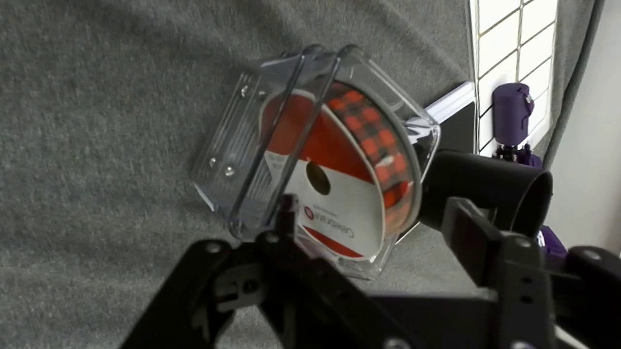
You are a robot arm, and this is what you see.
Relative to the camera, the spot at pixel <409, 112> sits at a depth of 21.6 cm.
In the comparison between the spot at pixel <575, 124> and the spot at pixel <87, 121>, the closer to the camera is the spot at pixel <87, 121>.
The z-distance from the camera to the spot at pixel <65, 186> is 18.0 cm.
